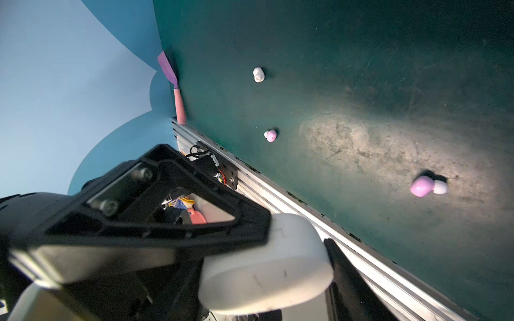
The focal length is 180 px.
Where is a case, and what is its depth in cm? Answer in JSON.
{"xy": [264, 267], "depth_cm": 7.1}
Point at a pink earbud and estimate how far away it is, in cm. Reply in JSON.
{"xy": [271, 136], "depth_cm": 31.2}
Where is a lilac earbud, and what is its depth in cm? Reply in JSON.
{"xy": [427, 186], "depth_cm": 17.5}
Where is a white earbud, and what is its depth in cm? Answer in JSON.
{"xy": [258, 74], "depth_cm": 29.0}
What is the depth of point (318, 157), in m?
0.27
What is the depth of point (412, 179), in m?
0.19
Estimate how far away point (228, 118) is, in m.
0.41
